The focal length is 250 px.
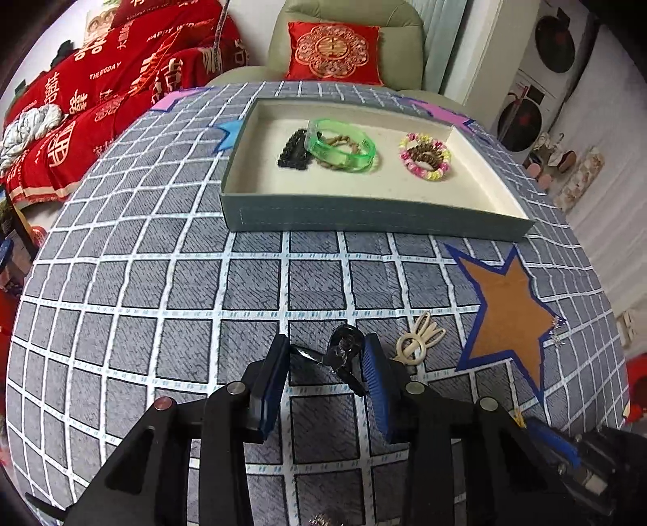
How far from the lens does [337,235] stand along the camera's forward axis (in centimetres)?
17.9

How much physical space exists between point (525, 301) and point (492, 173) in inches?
6.58

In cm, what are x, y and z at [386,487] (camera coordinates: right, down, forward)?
(3.2, 11.1, 9.4)

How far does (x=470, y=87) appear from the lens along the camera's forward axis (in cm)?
80.9

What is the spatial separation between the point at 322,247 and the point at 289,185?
7.0 centimetres

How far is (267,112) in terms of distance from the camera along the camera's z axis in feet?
0.865

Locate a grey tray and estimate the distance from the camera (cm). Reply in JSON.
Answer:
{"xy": [364, 220], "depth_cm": 17.3}

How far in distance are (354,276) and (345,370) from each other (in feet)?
0.211

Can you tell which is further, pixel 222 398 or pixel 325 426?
pixel 325 426

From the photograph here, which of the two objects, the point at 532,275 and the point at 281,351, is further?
the point at 532,275

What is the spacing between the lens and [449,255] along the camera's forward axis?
18.6 cm

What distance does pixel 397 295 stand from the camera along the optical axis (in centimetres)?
15.8

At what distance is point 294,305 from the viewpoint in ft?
0.476

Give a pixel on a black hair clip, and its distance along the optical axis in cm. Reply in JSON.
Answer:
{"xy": [344, 356], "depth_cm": 11.6}

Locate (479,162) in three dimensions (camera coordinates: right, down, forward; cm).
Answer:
(20.2, -15.1, 25.9)

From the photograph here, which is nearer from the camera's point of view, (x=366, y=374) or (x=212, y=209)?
(x=366, y=374)

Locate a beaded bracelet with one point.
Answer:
(425, 158)

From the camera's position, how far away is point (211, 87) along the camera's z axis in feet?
1.247

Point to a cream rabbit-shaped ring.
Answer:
(418, 344)

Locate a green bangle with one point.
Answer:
(339, 144)

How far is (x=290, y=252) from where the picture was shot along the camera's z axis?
0.165 metres

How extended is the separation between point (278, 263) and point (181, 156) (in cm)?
18.8
